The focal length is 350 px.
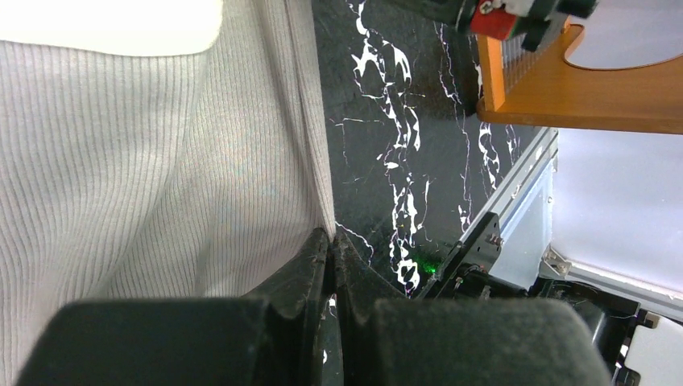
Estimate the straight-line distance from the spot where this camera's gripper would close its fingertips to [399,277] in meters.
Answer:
0.160

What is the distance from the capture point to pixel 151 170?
0.111 m

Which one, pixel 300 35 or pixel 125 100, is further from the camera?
pixel 300 35

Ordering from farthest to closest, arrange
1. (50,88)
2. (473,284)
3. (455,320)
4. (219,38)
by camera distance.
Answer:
1. (473,284)
2. (219,38)
3. (50,88)
4. (455,320)

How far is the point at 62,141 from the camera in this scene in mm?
97

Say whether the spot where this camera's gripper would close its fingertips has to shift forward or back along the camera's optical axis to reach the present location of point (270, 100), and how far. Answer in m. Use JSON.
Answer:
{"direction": "back", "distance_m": 0.020}

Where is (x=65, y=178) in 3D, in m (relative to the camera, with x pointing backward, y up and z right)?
(-0.101, 0.005, -0.079)

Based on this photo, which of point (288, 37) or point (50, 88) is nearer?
point (50, 88)

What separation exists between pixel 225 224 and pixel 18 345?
0.074 meters

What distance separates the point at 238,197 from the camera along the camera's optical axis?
5.17 inches

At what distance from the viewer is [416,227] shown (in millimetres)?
293

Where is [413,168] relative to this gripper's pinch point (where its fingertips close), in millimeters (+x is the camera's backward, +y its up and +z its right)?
(-123, 39, 64)

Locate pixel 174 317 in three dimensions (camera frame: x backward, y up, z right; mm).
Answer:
(-32, -11, -15)

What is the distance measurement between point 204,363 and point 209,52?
0.105 meters

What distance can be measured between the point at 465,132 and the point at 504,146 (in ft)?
0.324

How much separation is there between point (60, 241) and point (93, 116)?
0.131 ft

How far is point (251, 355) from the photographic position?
0.033 m

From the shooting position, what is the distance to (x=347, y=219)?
23.2 cm

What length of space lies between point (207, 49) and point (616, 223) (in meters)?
0.614

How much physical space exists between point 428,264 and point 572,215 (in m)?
0.371

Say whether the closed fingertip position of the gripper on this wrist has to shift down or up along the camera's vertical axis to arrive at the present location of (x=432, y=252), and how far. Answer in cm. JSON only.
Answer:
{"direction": "down", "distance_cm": 3.4}

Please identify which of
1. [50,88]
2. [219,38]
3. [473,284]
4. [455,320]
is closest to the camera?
[455,320]

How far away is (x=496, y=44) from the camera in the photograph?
0.276 meters

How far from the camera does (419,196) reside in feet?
0.938

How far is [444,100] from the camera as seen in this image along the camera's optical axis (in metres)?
0.283

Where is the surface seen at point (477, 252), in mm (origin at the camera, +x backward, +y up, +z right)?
(-377, -61, 154)
